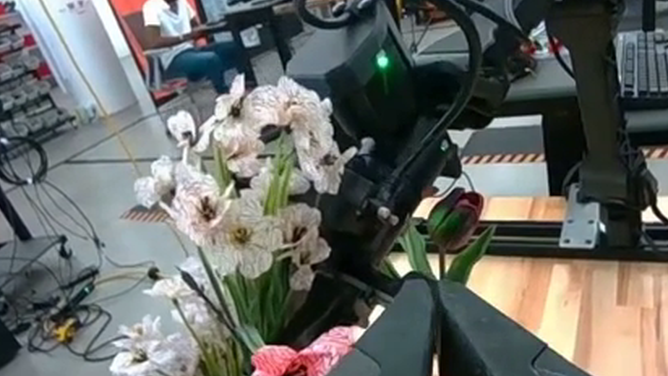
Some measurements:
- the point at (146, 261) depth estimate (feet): 10.1
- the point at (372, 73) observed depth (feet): 1.0
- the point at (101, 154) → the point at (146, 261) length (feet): 8.3
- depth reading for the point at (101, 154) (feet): 17.1
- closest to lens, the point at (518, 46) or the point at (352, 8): point at (352, 8)
